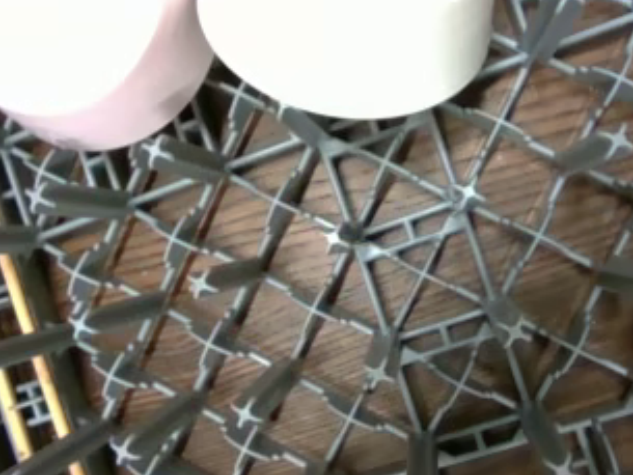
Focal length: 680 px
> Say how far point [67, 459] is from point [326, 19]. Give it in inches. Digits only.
8.8
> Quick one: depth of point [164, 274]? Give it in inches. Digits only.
13.8
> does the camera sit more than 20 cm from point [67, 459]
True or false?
True
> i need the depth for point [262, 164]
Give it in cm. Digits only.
33.8
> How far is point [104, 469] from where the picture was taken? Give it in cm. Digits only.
34.9
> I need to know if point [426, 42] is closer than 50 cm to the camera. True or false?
True
